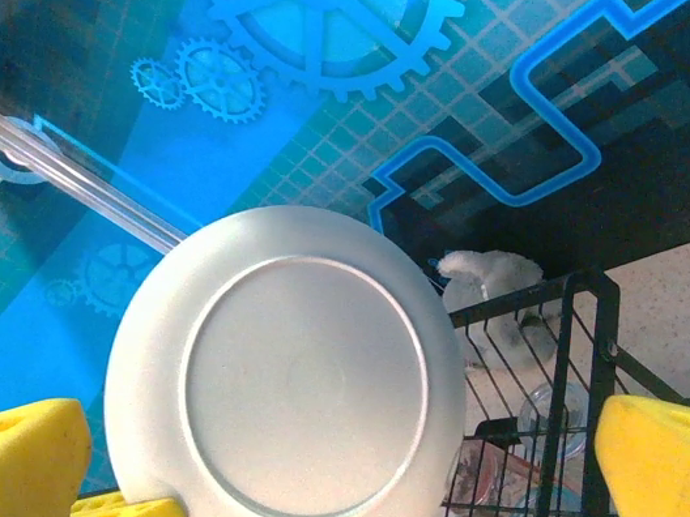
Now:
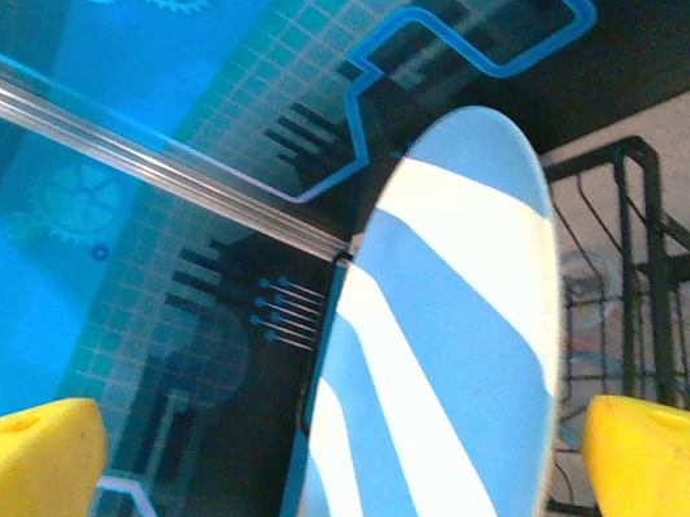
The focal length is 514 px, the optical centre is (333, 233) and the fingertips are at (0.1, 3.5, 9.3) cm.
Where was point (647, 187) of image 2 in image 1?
[600, 316]
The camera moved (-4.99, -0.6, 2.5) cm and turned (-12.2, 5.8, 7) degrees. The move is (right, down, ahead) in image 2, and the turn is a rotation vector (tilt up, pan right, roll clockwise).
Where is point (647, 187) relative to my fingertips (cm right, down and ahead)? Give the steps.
Match in image 1: (600, 316)
Lens distortion: small
Corrected for the turn = (600, 316) rotated by (12.2, -5.8, -7) degrees = (537, 176)
Shift in x = 537 - 647 = -110 px
Pixels from centre = 537 - 333 = 204 px
Depth = (focal length * move right - pixels from centre * move ahead) / shift = (514 * (-4.99) - 204 * 2.5) / (-110) = (-2564.86 - 510) / (-110) = -3074.86 / (-110) = 28.0 cm
Right of the camera: about 17.3 cm
Down from the camera: about -2.6 cm
From the fingertips = (right, down, depth) - fingertips = (17.3, -2.6, 28.0) - (0.1, 3.5, 9.3) = (17.2, -6.1, 18.7) cm
Between the fingers? no
